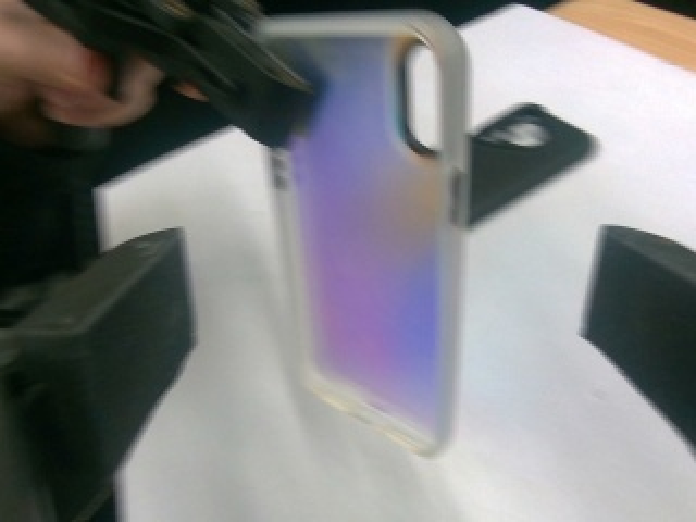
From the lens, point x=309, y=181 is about 164 mm away.
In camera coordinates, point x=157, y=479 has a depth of 261 mm.
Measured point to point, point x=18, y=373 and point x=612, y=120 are 408 mm apart.
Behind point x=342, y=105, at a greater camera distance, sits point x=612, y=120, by 220 mm.
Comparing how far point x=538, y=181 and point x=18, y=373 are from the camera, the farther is point x=538, y=181.
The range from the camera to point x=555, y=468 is 213 mm.
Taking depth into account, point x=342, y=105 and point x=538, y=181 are 232 mm apart.
